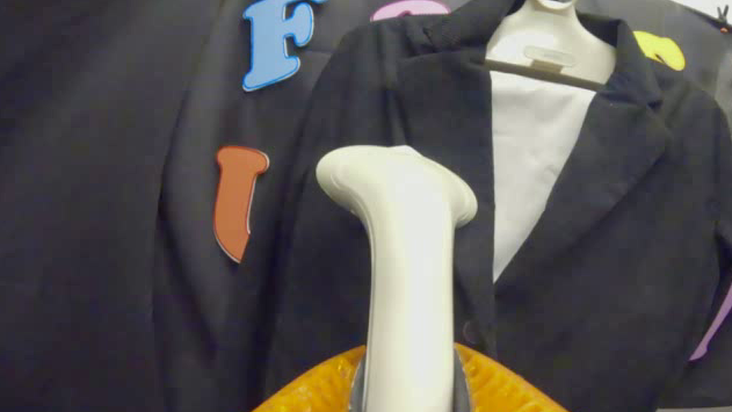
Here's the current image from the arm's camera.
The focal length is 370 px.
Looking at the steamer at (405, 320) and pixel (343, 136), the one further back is pixel (343, 136).
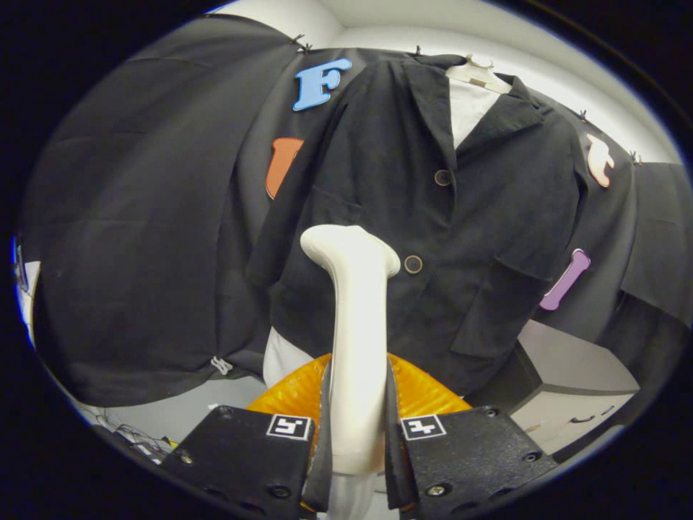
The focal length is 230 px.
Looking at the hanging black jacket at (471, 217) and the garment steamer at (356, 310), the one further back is the hanging black jacket.
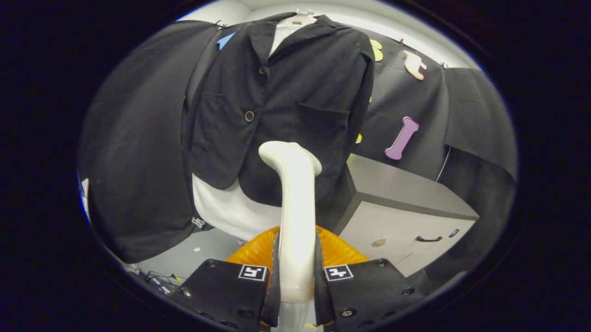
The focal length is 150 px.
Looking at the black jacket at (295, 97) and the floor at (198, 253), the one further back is the floor.
